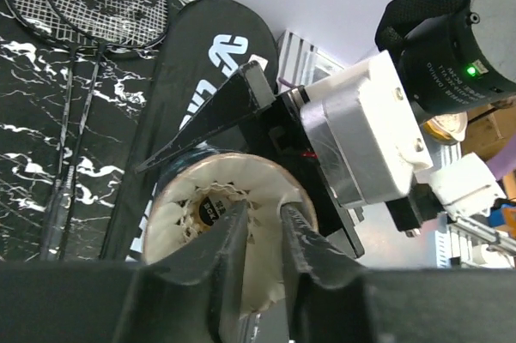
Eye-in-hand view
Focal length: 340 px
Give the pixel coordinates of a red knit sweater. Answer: No red knit sweater in view
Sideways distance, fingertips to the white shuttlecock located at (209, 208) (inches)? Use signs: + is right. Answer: -0.8
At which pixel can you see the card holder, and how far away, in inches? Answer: Not in view
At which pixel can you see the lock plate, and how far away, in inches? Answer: Not visible
